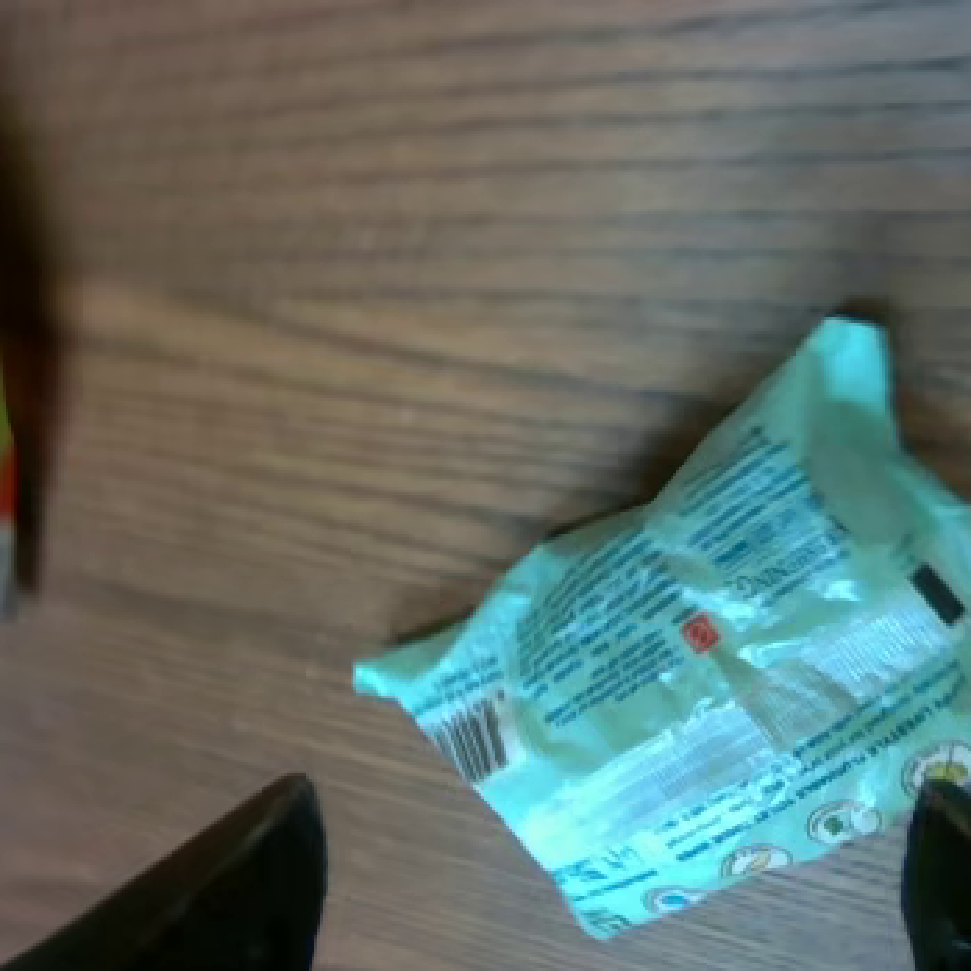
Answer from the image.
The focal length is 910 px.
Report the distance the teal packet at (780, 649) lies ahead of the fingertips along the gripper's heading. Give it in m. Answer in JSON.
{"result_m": 0.049}
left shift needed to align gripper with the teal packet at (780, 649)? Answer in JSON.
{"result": false}
